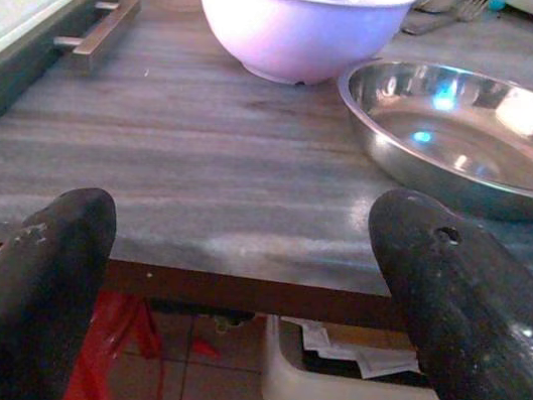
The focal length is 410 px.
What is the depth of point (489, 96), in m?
0.245
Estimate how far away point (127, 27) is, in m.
0.323
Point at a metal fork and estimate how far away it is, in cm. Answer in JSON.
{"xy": [469, 10], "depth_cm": 49.5}
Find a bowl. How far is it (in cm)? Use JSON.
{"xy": [298, 18], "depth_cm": 22.0}
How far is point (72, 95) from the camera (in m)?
0.234
